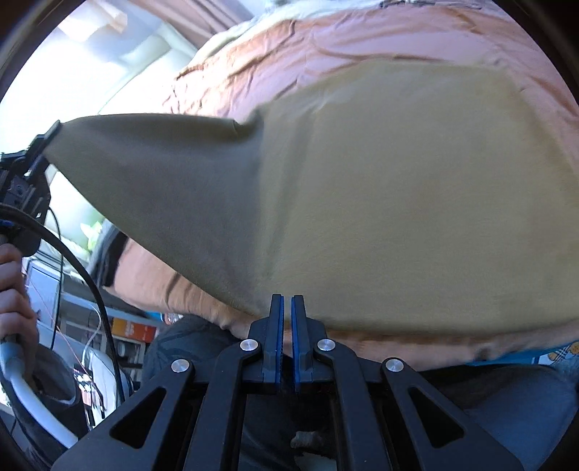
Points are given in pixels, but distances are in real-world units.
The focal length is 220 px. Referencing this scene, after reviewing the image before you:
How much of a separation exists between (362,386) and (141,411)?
0.069 m

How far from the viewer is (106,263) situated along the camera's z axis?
1.327 ft

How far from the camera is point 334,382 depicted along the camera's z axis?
63 millimetres

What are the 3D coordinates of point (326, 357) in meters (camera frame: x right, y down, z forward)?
(0.014, 0.041, 0.073)

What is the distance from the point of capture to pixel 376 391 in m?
0.066

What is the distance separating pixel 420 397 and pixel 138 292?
42.6 centimetres

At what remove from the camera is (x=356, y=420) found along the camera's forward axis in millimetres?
46

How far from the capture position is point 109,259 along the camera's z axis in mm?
409

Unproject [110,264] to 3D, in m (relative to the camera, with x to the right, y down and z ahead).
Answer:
(-0.404, 0.054, 0.411)

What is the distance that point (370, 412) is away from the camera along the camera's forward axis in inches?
1.88

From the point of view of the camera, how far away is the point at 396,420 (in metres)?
0.048

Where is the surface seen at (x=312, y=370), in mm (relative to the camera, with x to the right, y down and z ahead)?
(9, 45, 71)

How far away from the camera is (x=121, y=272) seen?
15.95 inches

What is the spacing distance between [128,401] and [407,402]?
0.281 ft

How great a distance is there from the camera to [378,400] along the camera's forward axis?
0.065 m
